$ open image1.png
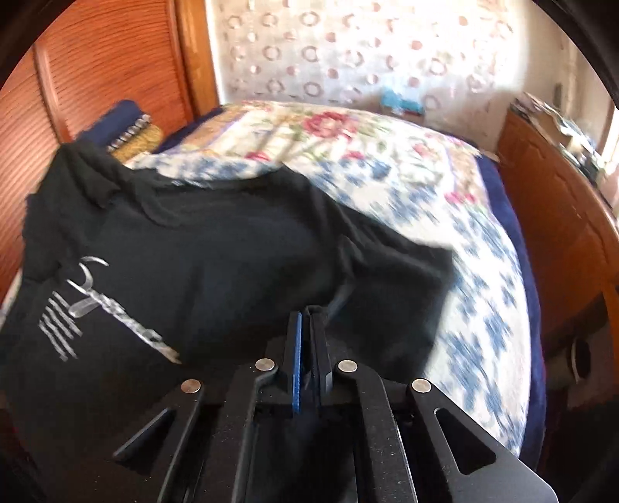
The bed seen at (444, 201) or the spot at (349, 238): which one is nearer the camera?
spot at (349, 238)

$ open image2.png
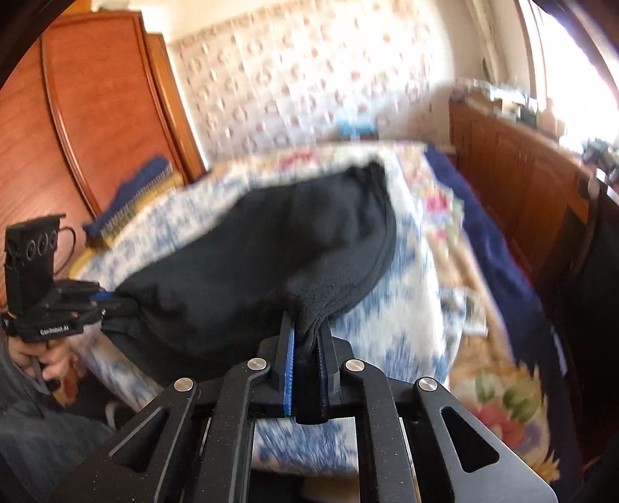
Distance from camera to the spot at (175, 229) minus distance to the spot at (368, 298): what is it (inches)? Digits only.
7.4

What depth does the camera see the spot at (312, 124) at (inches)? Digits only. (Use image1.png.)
36.7

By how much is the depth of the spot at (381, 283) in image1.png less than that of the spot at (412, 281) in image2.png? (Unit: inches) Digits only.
2.2

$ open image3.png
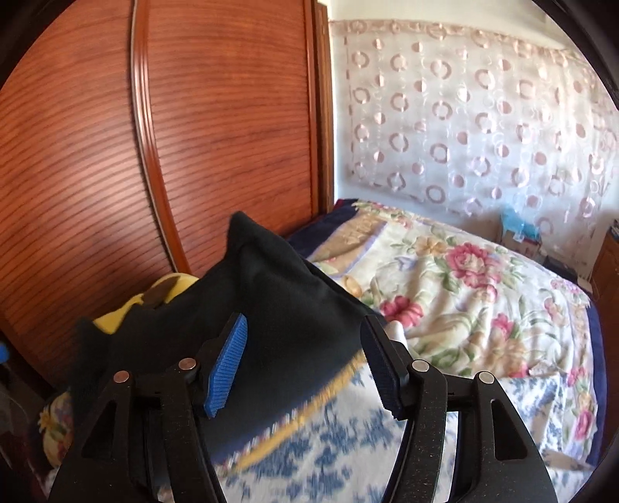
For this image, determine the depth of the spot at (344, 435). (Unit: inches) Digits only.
6.8

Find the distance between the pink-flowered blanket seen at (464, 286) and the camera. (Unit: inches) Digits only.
26.3

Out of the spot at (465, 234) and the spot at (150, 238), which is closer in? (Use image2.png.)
spot at (150, 238)

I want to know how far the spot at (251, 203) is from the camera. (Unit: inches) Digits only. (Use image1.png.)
8.3

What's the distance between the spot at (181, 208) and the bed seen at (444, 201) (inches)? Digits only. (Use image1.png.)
10.7

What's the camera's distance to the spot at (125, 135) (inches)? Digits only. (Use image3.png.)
16.4

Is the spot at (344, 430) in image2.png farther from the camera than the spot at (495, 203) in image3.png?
no

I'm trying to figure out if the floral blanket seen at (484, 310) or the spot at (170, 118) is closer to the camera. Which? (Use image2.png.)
floral blanket seen at (484, 310)

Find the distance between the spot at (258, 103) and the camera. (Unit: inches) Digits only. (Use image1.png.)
43.1

